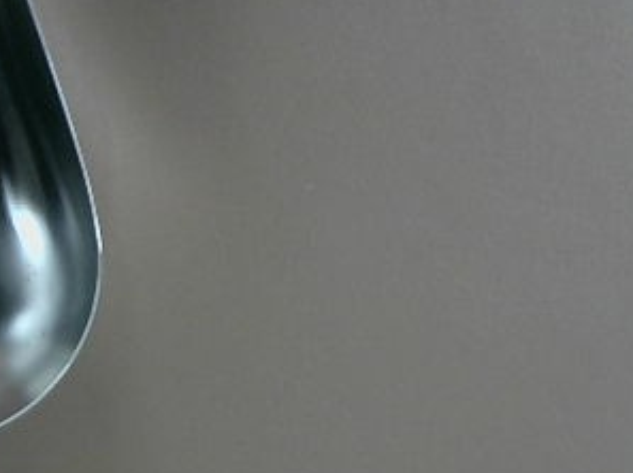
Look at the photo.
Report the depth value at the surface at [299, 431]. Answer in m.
About 0.324 m.

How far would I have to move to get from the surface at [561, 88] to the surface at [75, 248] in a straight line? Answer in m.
It's about 0.156 m.

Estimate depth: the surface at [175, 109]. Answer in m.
0.304 m, roughly.

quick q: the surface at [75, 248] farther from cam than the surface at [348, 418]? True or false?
False

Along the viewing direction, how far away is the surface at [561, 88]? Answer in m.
About 0.308 m.

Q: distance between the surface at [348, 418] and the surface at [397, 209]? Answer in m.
Approximately 0.071 m.

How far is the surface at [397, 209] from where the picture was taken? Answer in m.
It's about 0.312 m away.

